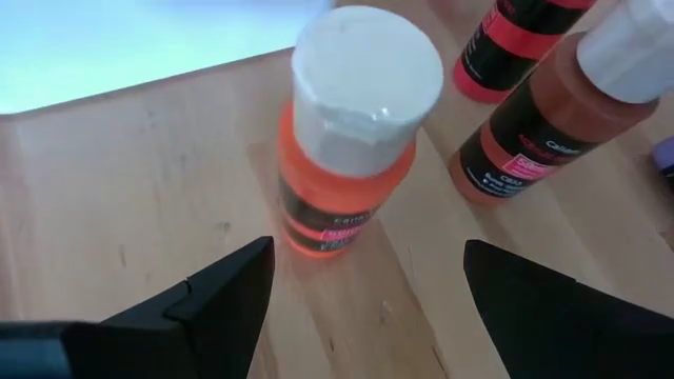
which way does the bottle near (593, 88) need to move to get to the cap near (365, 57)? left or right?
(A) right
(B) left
(B) left
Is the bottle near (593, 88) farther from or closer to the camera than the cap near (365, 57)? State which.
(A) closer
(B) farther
(B) farther
